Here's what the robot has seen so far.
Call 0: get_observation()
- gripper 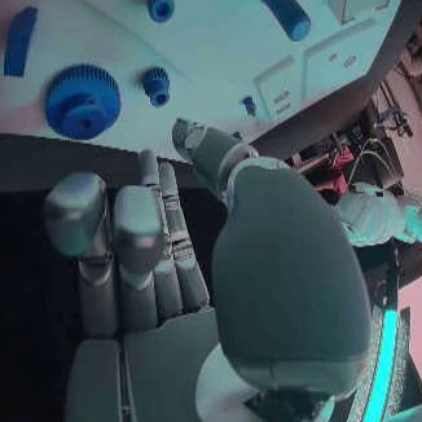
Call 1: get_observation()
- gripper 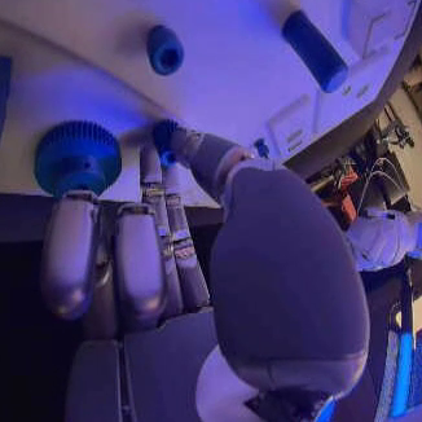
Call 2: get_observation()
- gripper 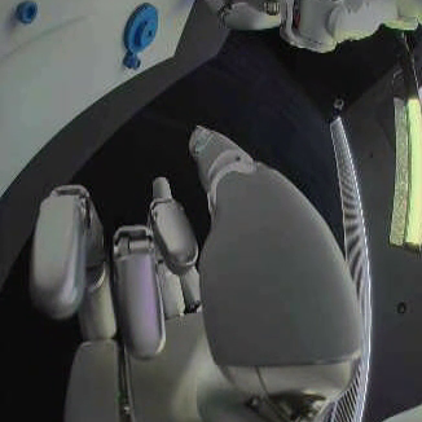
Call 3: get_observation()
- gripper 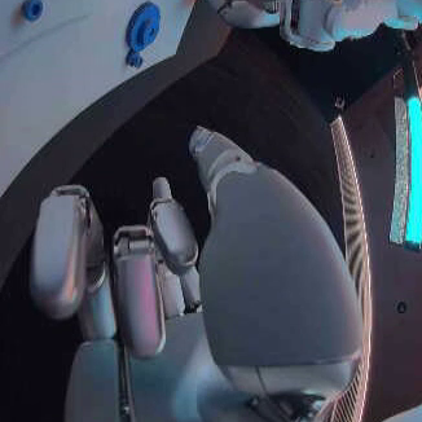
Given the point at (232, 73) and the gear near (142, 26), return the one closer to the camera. the gear near (142, 26)
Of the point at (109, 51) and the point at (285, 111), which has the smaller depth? the point at (109, 51)
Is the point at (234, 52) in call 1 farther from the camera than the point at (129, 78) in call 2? no
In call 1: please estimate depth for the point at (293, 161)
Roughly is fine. 13 inches
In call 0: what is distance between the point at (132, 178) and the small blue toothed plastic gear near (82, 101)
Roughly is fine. 8 inches
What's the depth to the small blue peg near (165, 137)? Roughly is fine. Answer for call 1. 5 inches
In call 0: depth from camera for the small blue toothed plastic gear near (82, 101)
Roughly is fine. 4 inches
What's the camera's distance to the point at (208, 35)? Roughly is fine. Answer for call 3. 17 inches
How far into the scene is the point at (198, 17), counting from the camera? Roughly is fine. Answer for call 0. 3 inches
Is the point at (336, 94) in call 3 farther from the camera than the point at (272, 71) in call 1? yes
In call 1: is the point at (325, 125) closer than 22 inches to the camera yes
